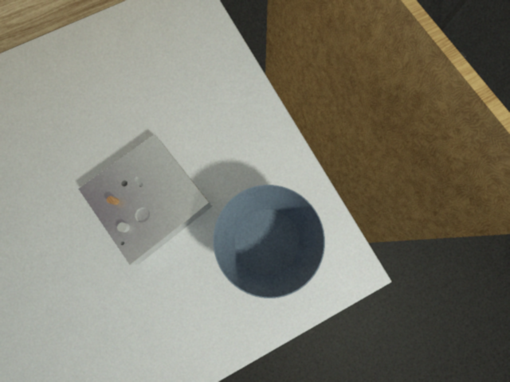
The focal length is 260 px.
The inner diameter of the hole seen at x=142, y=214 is 26 mm.
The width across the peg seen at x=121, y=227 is 16 mm.
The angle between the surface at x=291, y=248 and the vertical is 90 degrees.
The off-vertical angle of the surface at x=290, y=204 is 12 degrees.
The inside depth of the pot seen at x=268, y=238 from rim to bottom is 100 mm.
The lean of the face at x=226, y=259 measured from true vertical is 11 degrees.
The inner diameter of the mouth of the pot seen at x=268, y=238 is 157 mm.
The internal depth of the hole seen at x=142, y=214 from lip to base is 7 mm.
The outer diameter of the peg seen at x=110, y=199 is 13 mm.
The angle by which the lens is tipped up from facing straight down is 13 degrees.
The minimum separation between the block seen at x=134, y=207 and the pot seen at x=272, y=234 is 52 mm.
